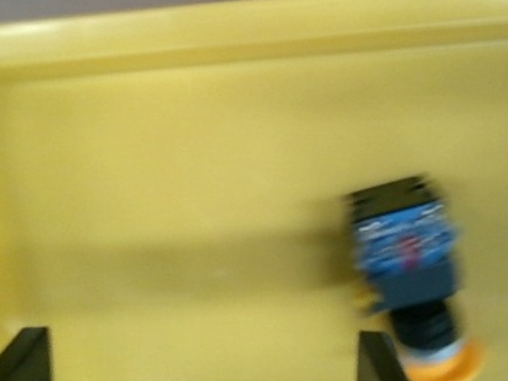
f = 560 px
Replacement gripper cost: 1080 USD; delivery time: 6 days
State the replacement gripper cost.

The replacement gripper costs 1080 USD.

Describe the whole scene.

The view looks down on a plain yellow surface with a raised edge along the top, like the inside of a tray or bin. On the right is a blurry object with black, blue and orange parts, and dark gripper fingertips show at the bottom edge.

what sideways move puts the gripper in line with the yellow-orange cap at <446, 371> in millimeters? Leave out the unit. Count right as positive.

88

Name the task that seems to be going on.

Possibly picking up an object

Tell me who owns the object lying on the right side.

Can't tell from the photo.

